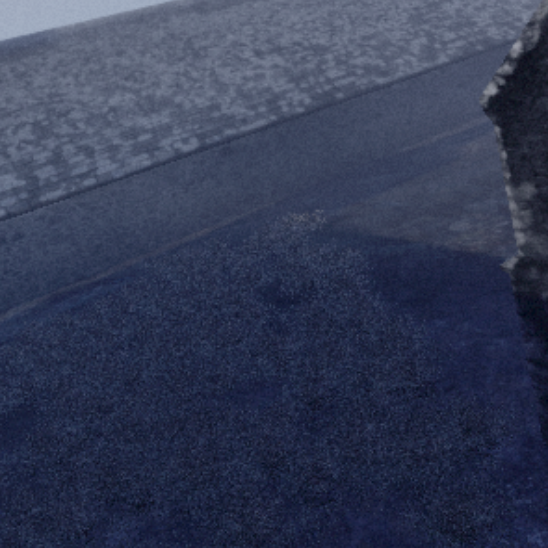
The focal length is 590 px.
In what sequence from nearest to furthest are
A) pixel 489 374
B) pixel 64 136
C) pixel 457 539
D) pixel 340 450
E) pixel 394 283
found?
pixel 457 539
pixel 340 450
pixel 489 374
pixel 394 283
pixel 64 136

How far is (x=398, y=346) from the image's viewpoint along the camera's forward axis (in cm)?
953

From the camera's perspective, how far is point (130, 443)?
9.08m

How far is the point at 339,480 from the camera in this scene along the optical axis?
7417mm

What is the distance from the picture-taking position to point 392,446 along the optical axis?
752 centimetres

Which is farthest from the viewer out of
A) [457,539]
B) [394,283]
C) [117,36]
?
[117,36]

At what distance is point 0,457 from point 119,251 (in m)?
10.6

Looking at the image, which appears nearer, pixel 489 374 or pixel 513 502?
pixel 513 502

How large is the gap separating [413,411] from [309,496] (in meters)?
1.66

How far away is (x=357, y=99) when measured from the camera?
23.8 metres

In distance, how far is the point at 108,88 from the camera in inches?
863

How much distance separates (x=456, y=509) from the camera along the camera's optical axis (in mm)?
6717

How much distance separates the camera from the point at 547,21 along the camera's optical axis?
17.2 feet

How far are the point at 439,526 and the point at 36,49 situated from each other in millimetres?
23087

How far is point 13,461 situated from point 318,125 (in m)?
17.1

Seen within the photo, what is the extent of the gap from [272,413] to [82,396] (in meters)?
4.15

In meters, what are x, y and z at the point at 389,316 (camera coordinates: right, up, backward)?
(1.93, -0.63, -10.63)

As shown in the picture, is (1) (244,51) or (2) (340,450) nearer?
(2) (340,450)

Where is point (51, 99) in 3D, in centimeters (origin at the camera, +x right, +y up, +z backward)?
(-848, 664, -2122)

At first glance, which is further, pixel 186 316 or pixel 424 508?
pixel 186 316

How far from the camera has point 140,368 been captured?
11.4 meters

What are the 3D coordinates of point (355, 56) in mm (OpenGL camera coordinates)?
(3559, 9535, -24916)

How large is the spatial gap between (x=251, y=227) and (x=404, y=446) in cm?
1314
